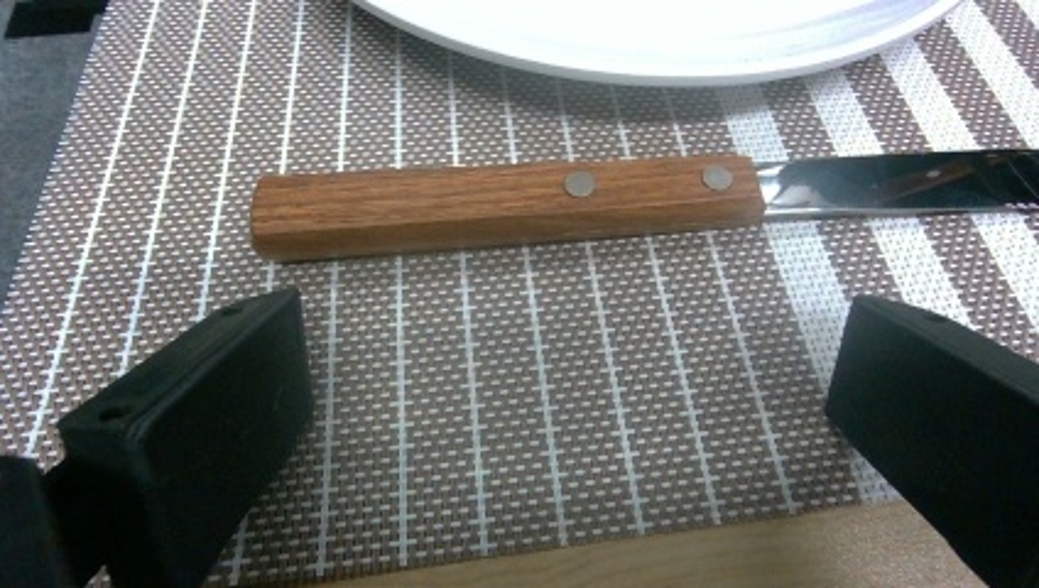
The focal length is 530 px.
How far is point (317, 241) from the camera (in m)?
0.10
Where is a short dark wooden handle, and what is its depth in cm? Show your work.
Location: (388, 211)
Edges: (250, 221), (757, 189)
Size in pixels = √((757 − 250)² + (221 − 189)²) = 508 px
Real size ≈ 9.5 cm
Depth = focal length × real size / size in pixels = 530 × 9.5 / 508 = 9.9 cm
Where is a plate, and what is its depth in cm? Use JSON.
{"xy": [648, 42], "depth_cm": 12.7}
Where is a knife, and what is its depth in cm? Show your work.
Location: (420, 209)
Edges: (642, 160), (647, 234)
Size in pixels = √((647 − 642)² + (234 − 160)²) = 74 px
Real size ≈ 1.4 cm
Depth = focal length × real size / size in pixels = 530 × 1.4 / 74 = 10.0 cm
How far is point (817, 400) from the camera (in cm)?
9.5
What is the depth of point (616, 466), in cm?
9.0
